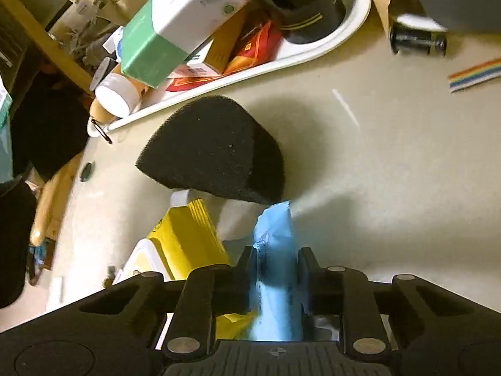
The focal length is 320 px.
How broad is the black foam wedge? Give it in inches. -> 2.8 inches
What's the spatial distance between the black foam wedge at (214,150) and the light blue soft pack at (274,266)? Give it in inches. -> 3.9 inches
Which sits in front relative to the camera, the light blue soft pack or the black foam wedge? -> The light blue soft pack
